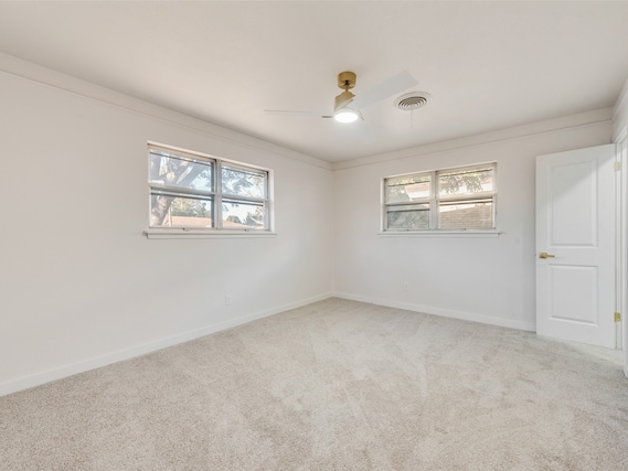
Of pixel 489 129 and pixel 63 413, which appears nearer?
pixel 63 413

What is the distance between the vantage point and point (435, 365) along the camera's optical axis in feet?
8.21

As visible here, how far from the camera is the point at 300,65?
86.3 inches

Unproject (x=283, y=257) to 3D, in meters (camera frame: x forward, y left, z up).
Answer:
(4.30, 0.44, -0.32)

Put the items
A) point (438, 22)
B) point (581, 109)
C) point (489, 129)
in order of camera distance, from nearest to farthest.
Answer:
1. point (438, 22)
2. point (581, 109)
3. point (489, 129)

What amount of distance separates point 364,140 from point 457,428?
231cm

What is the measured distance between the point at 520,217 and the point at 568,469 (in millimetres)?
2716

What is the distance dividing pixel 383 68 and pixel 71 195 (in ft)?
8.81

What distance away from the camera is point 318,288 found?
4.94 metres

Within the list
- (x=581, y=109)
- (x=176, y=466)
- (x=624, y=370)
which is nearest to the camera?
(x=176, y=466)

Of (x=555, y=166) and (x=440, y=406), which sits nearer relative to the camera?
(x=440, y=406)

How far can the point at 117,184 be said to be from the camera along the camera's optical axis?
271 centimetres

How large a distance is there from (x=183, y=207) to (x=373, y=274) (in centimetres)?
295

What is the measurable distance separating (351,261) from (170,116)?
3326 mm

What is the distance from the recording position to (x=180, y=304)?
3.15 m

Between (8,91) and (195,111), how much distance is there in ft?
4.44

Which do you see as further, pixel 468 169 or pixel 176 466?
pixel 468 169

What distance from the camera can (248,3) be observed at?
1.64 metres

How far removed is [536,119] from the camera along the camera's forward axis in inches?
127

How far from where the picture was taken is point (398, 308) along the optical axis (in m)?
4.39

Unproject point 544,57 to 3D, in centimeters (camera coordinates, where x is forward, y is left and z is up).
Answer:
(207, -166, 127)

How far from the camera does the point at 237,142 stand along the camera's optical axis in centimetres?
367

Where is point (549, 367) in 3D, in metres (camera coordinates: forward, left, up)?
(2.43, -1.98, -1.11)
